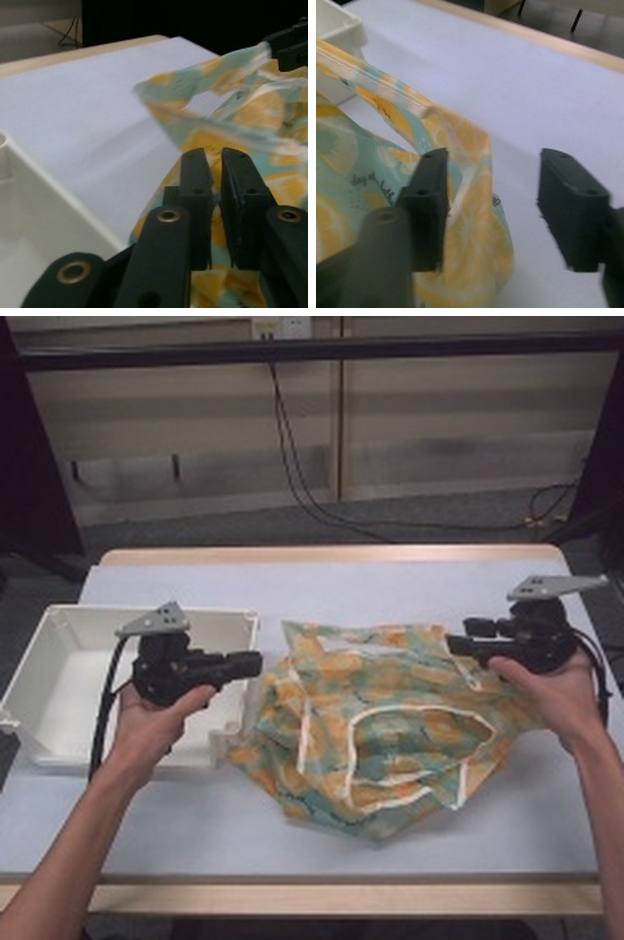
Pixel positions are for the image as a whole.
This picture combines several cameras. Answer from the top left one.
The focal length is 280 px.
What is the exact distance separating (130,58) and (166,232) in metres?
0.45

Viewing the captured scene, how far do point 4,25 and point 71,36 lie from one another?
1.705ft

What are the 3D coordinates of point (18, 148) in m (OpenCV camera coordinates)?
(-0.076, -0.003, 0.166)

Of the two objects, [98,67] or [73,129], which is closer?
[73,129]

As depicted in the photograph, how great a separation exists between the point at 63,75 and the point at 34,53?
1.56m

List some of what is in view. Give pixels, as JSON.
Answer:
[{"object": "cloth", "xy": [301, 143]}]

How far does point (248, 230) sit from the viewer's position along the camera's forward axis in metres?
0.07

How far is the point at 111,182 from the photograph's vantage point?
10.30 inches

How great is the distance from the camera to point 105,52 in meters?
0.47

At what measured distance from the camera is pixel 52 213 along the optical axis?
0.528 ft

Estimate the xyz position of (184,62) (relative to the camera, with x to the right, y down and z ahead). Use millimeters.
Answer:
(56, -168, 505)

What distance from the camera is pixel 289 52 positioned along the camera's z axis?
260 mm

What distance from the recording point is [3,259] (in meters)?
0.20

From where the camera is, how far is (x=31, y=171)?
0.16 metres

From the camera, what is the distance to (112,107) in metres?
0.35

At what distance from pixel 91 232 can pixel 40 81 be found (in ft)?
0.92

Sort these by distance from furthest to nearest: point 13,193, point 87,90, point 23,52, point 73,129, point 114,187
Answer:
1. point 23,52
2. point 87,90
3. point 73,129
4. point 114,187
5. point 13,193

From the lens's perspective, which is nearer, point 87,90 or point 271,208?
point 271,208
